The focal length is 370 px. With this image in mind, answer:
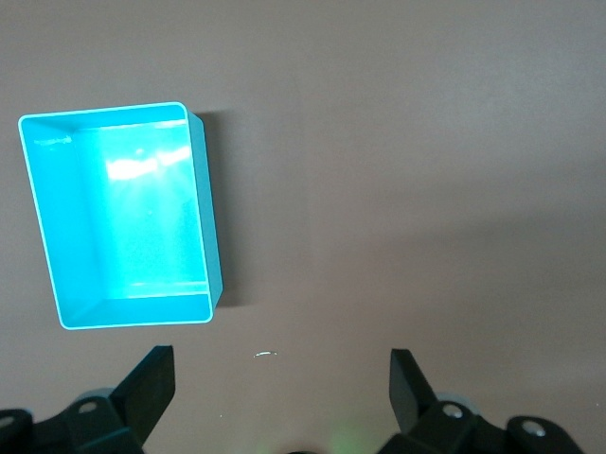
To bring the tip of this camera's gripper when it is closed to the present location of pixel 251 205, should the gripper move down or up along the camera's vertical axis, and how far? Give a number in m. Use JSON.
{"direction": "up", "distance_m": 0.105}

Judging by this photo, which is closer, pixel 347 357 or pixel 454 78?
pixel 454 78

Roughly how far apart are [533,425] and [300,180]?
53.7 cm

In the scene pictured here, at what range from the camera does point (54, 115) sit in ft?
1.70

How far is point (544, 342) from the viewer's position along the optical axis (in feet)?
2.13

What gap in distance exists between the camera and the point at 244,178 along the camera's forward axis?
0.61 meters

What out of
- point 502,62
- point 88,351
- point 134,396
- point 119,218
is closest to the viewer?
point 134,396

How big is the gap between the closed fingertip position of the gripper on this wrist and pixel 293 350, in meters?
0.53

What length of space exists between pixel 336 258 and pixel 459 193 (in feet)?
0.76

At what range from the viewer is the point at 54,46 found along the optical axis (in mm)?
583

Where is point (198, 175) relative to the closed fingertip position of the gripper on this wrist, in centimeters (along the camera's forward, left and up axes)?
(38.9, 15.2, 14.6)

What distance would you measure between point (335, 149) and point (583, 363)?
0.59 metres

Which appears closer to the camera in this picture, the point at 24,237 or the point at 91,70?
the point at 91,70

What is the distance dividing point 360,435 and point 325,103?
0.61 meters

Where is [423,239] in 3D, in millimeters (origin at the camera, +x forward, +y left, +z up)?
(623, -200, -15)

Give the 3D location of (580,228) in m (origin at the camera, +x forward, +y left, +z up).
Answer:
(0.612, -0.463, 0.004)

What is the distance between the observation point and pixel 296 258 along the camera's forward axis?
25.03 inches

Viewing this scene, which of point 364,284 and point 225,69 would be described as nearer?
point 225,69

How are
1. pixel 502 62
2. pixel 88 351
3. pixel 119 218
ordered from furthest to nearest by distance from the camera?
1. pixel 88 351
2. pixel 119 218
3. pixel 502 62

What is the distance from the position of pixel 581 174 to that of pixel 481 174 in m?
0.16

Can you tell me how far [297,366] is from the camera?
673 mm

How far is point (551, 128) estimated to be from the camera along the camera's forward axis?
1.917 feet

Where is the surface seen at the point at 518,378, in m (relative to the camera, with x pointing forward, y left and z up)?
(0.665, -0.388, -0.271)

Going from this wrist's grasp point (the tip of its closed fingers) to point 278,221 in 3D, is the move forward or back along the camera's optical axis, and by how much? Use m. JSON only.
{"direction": "forward", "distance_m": 0.460}

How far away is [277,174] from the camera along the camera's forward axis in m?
0.61

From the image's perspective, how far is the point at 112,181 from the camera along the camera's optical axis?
24.45 inches

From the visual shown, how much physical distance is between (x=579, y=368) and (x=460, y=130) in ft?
1.59
